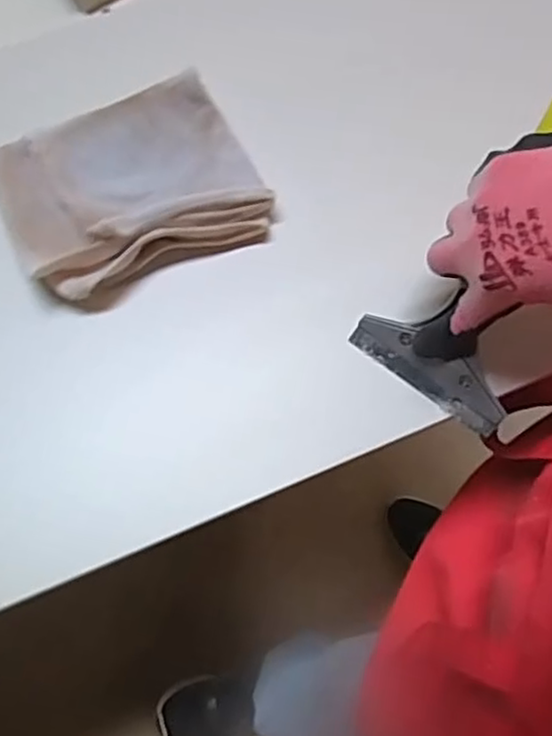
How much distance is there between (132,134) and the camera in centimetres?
44.8

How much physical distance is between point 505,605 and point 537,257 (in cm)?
23.8

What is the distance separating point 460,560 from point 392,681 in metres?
0.106

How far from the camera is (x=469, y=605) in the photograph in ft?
1.696

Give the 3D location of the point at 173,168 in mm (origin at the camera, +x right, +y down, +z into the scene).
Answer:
(-71, -137, 442)

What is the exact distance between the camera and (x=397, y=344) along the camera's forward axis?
1.344 feet

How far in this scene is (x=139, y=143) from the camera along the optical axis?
0.446 meters

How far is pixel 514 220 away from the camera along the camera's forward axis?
0.320m

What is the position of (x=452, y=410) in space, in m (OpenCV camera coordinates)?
(0.104, 0.024, 0.411)

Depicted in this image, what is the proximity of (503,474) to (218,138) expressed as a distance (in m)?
0.348

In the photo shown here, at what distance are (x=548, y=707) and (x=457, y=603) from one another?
0.146 meters

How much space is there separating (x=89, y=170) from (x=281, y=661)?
68.1 centimetres

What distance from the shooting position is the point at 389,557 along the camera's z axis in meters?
1.098

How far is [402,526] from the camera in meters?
1.100

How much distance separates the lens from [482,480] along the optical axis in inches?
22.53

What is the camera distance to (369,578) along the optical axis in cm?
109.9

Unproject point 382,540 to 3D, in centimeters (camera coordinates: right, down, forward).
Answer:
(16.4, 27.3, 109.8)
